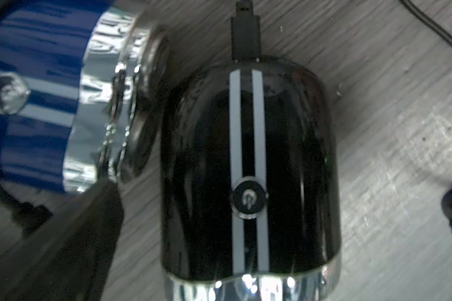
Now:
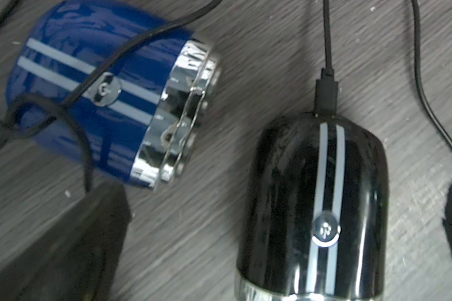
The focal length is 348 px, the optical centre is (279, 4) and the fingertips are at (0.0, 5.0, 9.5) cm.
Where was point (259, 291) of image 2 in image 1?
[182, 283]
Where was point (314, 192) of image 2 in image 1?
[229, 158]
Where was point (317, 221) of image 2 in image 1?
[237, 190]
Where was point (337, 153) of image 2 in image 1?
[254, 106]
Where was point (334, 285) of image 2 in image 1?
[268, 260]
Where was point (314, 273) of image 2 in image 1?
[241, 250]
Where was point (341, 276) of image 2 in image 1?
[278, 249]
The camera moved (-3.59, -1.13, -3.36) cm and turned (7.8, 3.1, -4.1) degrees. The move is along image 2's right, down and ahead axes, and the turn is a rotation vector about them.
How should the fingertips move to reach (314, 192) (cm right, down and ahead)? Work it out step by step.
Same point in image 1: (229, 158)
Lens distortion: small
Without the rotation = (229, 158) rotated by (-7.8, -3.1, 4.1) degrees = (191, 216)
Parallax in x = 191 − 314 = -123 px
Pixels from centre = 191 − 279 = -88 px
Depth = (focal length × move right − pixels from centre × move ahead) ÷ parallax = (348 × (-3.59) − (-88) × (-3.36)) ÷ (-123) = (-1249.32 − 295.68) ÷ (-123) = -1545 ÷ (-123) = 12.6 cm
Right of the camera ≈ 1.3 cm
Down from the camera ≈ 6.4 cm
From the fingertips = (right, down, depth) − fingertips = (1.3, 6.4, 12.6) − (0.0, 5.0, 9.5) = (1.3, 1.4, 3.1) cm
Would closing now pinch that exact spot? no
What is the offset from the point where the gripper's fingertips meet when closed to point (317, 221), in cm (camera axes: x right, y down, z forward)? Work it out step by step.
Same point in image 1: (237, 190)
Lens distortion: small
Without the rotation = (237, 190) rotated by (-7.8, -3.1, 4.1) degrees = (197, 254)
Parallax in x = 197 − 317 = -120 px
Pixels from centre = 197 − 279 = -82 px
Depth = (focal length × move right − pixels from centre × move ahead) ÷ parallax = (348 × (-3.59) − (-82) × (-3.36)) ÷ (-120) = (-1249.32 − 275.52) ÷ (-120) = -1524.84 ÷ (-120) = 12.7 cm
Right of the camera ≈ 1.4 cm
Down from the camera ≈ 7.4 cm
From the fingertips = (right, down, depth) − fingertips = (1.4, 7.4, 12.7) − (0.0, 5.0, 9.5) = (1.4, 2.4, 3.2) cm
Would closing now pinch that exact spot? no
